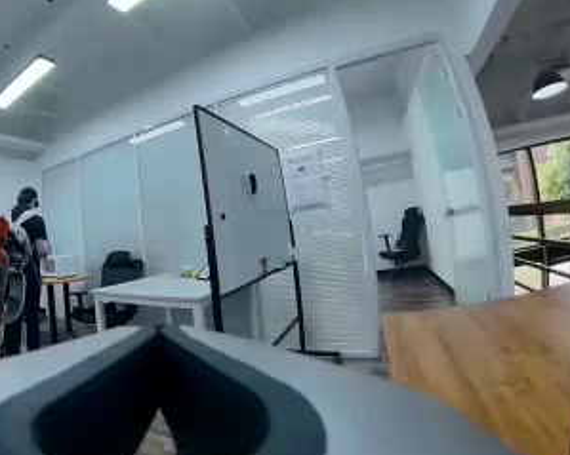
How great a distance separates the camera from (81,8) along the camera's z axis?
1867 millimetres

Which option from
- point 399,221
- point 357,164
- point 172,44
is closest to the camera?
point 357,164

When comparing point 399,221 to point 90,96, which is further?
point 399,221

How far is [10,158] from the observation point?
3064 millimetres

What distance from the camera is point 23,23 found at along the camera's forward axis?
68.13 inches

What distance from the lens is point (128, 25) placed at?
2305 mm

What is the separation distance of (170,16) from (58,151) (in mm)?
2681

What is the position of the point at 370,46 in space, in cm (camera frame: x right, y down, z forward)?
(83.4, -148.6, 233.4)

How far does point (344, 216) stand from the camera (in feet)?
8.05

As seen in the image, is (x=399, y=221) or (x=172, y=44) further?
(x=399, y=221)

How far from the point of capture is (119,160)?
116.67 inches

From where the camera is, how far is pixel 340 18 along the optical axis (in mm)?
2364

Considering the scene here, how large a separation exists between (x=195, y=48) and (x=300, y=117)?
1.43m

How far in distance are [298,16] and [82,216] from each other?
3462 mm

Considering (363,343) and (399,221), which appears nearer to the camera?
(363,343)

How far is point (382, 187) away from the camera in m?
4.52

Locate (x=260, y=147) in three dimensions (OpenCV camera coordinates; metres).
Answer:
(-0.157, -0.570, 2.057)

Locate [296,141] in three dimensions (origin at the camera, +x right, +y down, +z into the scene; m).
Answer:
(0.122, -0.731, 2.525)

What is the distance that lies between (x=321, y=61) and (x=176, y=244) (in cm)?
221.8

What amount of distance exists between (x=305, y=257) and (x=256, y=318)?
0.67 metres

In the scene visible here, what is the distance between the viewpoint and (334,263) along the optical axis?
8.102 feet

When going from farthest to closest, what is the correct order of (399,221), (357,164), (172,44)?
(399,221), (172,44), (357,164)

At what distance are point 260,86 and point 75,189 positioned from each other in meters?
2.80
